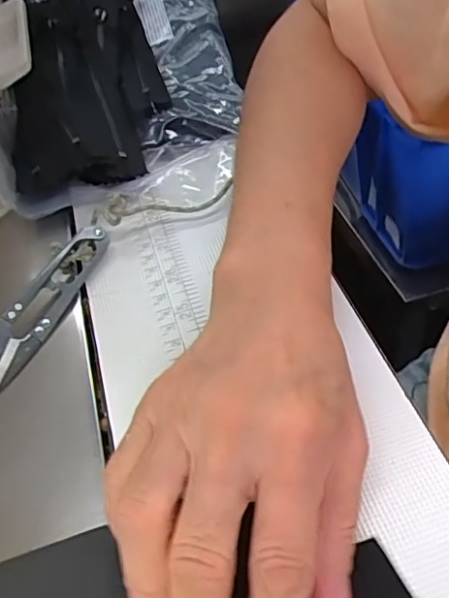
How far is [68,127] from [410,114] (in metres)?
0.204

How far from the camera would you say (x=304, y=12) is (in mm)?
316

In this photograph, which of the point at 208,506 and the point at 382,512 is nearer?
the point at 208,506

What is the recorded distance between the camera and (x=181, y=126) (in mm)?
356

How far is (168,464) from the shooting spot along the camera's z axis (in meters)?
0.180

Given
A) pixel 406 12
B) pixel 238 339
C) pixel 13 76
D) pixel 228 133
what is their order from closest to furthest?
pixel 238 339, pixel 406 12, pixel 13 76, pixel 228 133

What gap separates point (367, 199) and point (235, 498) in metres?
0.546

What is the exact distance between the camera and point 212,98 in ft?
1.240

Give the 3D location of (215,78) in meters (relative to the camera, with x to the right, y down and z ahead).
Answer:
(-0.006, -0.157, 0.395)

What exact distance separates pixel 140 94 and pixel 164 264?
0.462 feet

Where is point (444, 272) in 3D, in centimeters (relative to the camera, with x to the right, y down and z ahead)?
(23.2, -2.8, 60.2)

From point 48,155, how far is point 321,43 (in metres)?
0.170

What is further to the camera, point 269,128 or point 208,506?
point 269,128

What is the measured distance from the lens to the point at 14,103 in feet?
1.215

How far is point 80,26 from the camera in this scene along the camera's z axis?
1.371 ft

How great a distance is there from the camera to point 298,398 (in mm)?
180

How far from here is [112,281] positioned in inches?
11.64

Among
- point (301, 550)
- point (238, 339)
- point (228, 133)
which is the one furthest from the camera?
point (228, 133)

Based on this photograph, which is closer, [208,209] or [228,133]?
[208,209]

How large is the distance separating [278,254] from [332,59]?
0.132 meters

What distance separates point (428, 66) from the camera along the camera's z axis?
274mm

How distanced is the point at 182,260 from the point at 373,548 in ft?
0.535

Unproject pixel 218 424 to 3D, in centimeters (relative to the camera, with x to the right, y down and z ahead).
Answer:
(-0.2, 3.8, 17.7)
